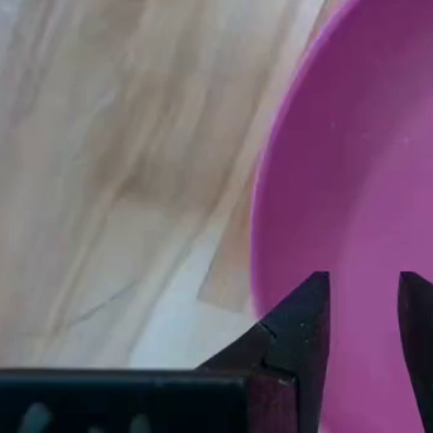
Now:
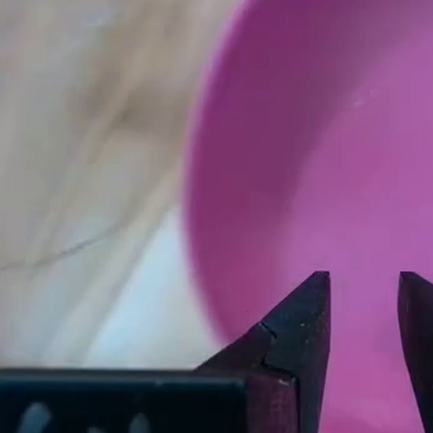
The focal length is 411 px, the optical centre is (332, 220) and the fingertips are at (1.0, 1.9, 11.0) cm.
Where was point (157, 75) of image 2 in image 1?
[155, 149]
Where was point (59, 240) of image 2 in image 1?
[73, 306]
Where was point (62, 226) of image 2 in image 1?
[75, 292]
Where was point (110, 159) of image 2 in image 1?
[118, 225]
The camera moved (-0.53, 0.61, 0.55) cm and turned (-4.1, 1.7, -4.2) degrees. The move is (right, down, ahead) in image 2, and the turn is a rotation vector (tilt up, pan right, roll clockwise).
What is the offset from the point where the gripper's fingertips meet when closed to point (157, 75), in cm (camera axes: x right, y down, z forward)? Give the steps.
Match in image 1: (155, 149)
Lens distortion: small
Corrected for the turn = (155, 149) rotated by (4.1, -1.7, 4.2) degrees = (144, 103)
Shift in y = 103 - 75 = 28 px
Pixels from centre = 103 - 220 = -117 px
Depth = (focal length * move down - pixels from centre * move ahead) / shift = (411 * 0.61 - (-117) * 0.55) / 28 = (250.71 - (-64.35)) / 28 = 315.06 / 28 = 11.3 cm
Right of the camera = (x - centre x) * depth / focal length = (157 - 332) * 11.3 / 411 = -4.8 cm
Down from the camera = (y - centre y) * depth / focal length = (75 - 220) * 11.3 / 411 = -4.0 cm
From the fingertips = (right, down, depth) - fingertips = (-4.8, -4.0, 11.3) - (1.0, 1.9, 11.0) = (-5.8, -5.9, 0.3) cm
Between the fingers? no
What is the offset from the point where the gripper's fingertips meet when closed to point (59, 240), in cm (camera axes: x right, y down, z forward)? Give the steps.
Match in image 1: (73, 306)
Lens distortion: small, but the parallax is too slight for a reliable depth
Estimated depth ~ 12.5 cm
Right of the camera = (x - centre x) * depth / focal length = (59 - 332) * 12.5 / 411 = -8.3 cm
Down from the camera = (y - centre y) * depth / focal length = (240 - 220) * 12.5 / 411 = 0.6 cm
From the fingertips = (right, down, depth) - fingertips = (-8.3, 0.6, 12.5) - (1.0, 1.9, 11.0) = (-9.3, -1.3, 1.5) cm
Between the fingers? no
